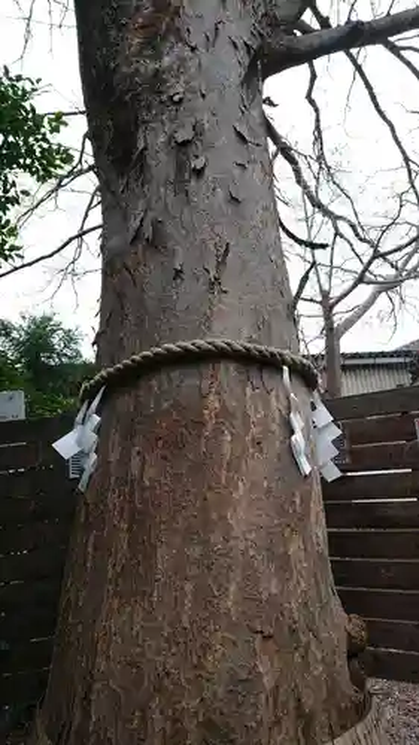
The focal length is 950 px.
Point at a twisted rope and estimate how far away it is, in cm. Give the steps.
Position in the image: (200, 353)
Opposite edges: (84, 386), (304, 359)
Size in pixels = √((304 − 84)² + (386 − 359)²) = 222 px
Real size ≈ 79.0 cm
Distance = focal length × real size / size in pixels = 950 × 79.0 / 222 = 338.1 cm
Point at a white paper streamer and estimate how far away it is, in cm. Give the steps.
Position in the image: (297, 428)
Opposite edges: (285, 367), (304, 474)
Size in pixels = √((304 − 285)² + (474 − 367)²) = 109 px
Real size ≈ 38.7 cm
Distance = focal length × real size / size in pixels = 950 × 38.7 / 109 = 337.3 cm
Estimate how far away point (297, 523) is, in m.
3.300
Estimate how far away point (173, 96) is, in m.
3.760
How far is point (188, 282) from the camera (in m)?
3.504
